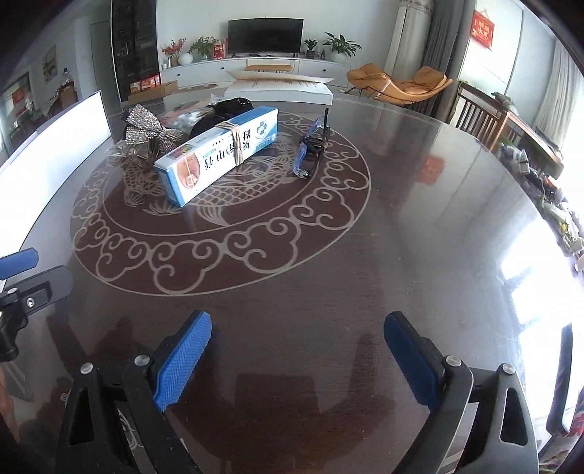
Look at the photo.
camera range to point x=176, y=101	0.41 metres.
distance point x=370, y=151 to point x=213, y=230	0.24 metres.
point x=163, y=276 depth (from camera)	0.15 metres.
